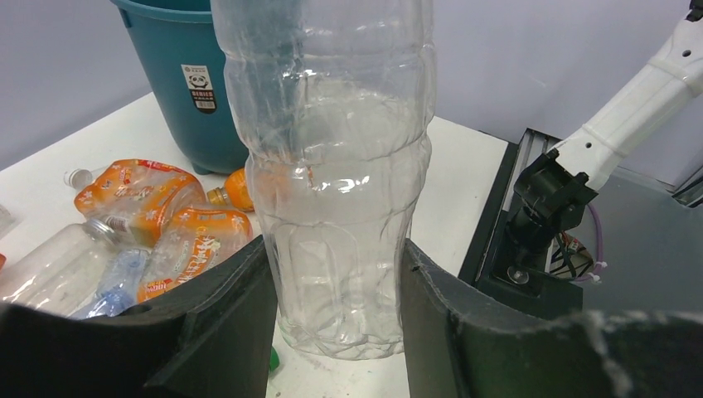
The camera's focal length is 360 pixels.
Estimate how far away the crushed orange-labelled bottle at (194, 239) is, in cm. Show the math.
Actual span ≈ 12.5 cm
Endpoints: (146, 266), (243, 213)
Span in pixels = √((243 - 146)² + (266 - 213)²) = 111 px
Depth = focal length × actual span / span in pixels = 360 × 12.5 / 111 = 40.5 cm
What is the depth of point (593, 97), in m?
0.658
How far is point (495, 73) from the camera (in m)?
0.710
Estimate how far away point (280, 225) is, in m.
0.122
